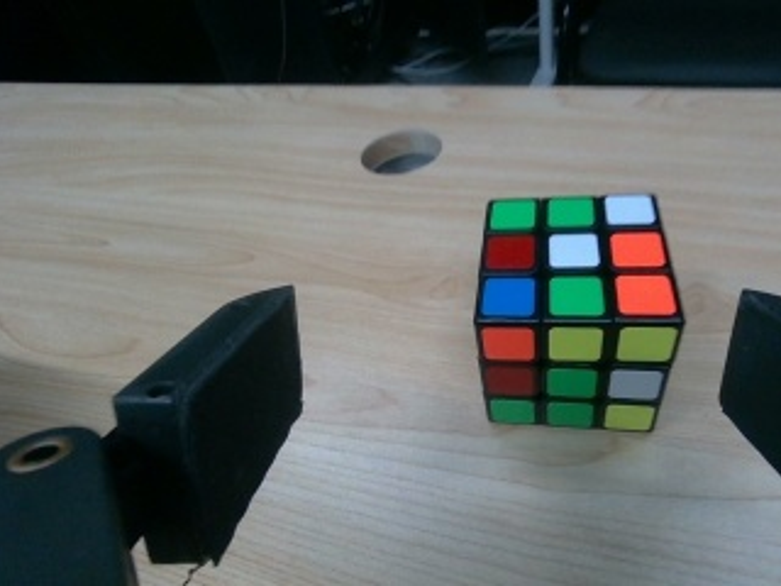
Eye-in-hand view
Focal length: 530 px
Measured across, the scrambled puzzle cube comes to 5 cm.
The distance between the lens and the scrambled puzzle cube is 14 cm.
